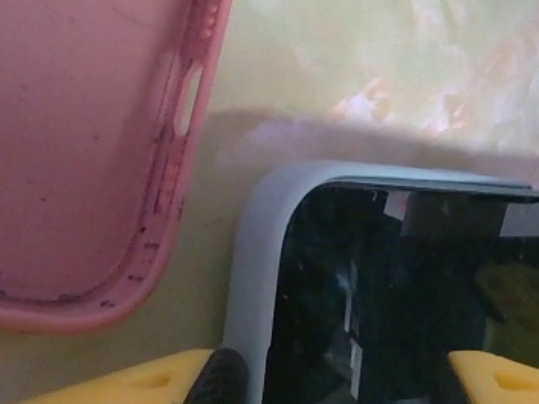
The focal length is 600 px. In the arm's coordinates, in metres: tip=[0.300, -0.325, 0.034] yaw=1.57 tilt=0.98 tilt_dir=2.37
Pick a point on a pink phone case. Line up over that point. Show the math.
Pink phone case: pixel (6, 49)
Going straight down, the gripper lands at: (303, 336)
Gap right in the picture ~ -0.046 m
Gap up in the picture ~ 0.041 m
Picture right, in the arm's axes = (cos(yaw), sin(yaw)) = (cos(1.57), sin(1.57)) = (0.001, 1.000)
Picture up, in the arm's axes = (-sin(yaw), cos(yaw)) = (-1.000, 0.001)
Move = gap right * picture right + gap up * picture up = -0.046 * (0.001, 1.000) + 0.041 * (-1.000, 0.001) = (-0.041, -0.046) m
New position = tip + move = (0.300, -0.325) + (-0.041, -0.046) = (0.259, -0.371) m
Length of the move = sqrt((-0.041)**2 + (-0.046)**2) = 0.062 m
Lined up before the move (within 0.02 m)? 0.062 >= 0.02, so no
